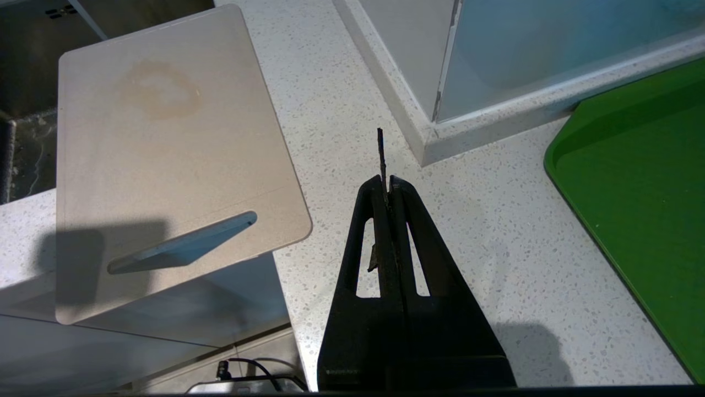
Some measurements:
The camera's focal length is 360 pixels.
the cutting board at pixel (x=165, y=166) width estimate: 9.7 in.
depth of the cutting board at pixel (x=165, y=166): 15.4 in.
